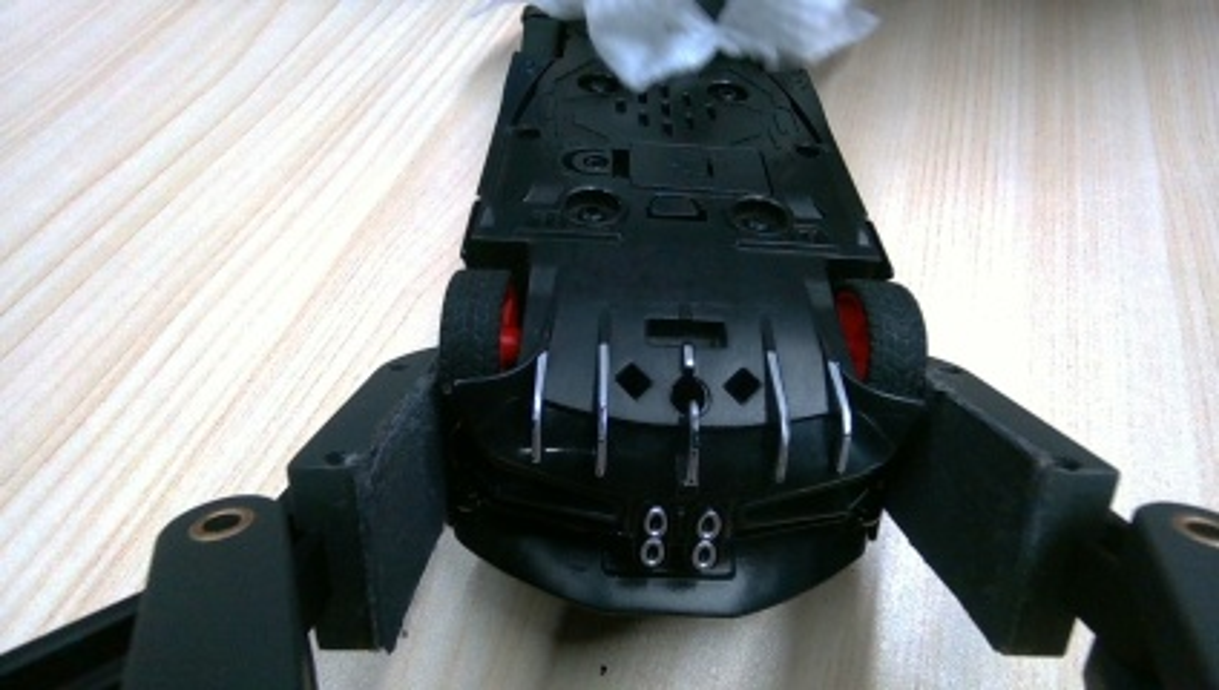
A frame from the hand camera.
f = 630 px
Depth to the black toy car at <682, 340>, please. 7.6 cm
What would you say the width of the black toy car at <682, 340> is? 6.0 cm
